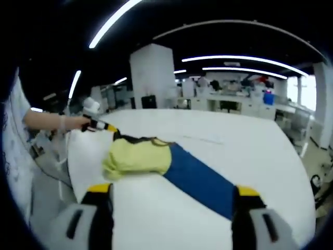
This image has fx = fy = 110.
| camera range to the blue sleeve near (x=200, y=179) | 29.7 cm |
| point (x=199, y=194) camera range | 25.1 cm |
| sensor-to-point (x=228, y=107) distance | 288.6 cm |
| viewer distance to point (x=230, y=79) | 489.5 cm |
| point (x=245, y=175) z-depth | 27.3 cm |
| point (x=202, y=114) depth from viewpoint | 96.1 cm |
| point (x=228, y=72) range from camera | 483.0 cm |
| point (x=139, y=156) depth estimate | 42.5 cm |
